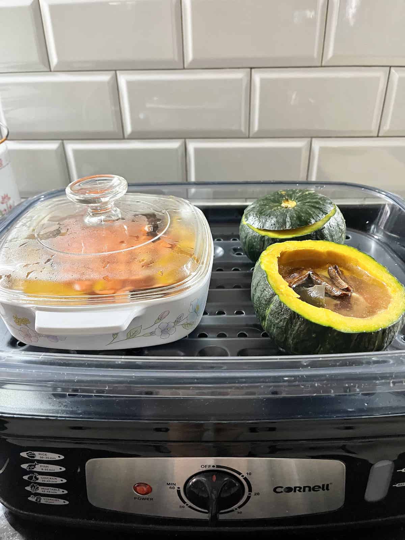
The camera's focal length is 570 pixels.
which nearer the pumpkin lid located at (288, 210) or the timer dial: the timer dial
viewer distance to the green kabocha pumpkin located at (290, 221): 23.8 inches
depth at the surface at (286, 361): 18.9 inches
depth at the surface at (190, 25): 29.8 inches
